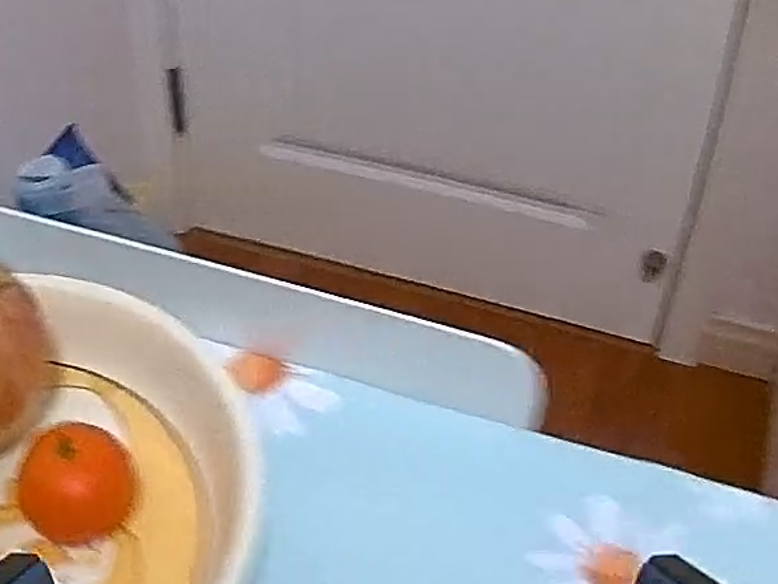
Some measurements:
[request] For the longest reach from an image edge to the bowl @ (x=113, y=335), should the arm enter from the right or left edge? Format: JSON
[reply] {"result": "right"}
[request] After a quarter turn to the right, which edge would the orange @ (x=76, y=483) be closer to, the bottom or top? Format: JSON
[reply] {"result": "top"}
